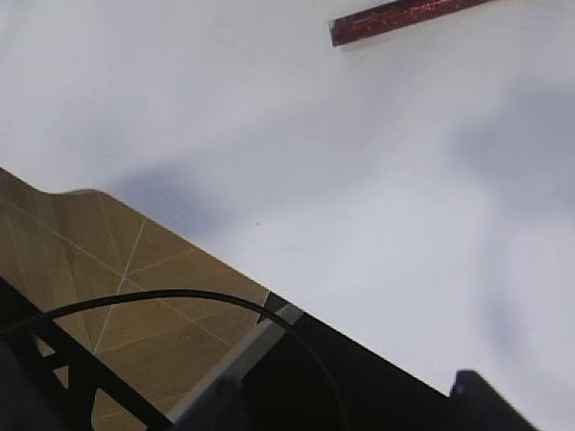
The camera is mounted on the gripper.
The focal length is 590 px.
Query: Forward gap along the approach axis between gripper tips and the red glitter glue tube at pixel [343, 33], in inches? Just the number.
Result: 10.4
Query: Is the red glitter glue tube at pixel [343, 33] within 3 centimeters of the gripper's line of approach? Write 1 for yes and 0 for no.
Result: 0
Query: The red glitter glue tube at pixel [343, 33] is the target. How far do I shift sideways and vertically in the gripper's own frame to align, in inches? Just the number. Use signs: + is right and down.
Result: [0.3, -2.1]
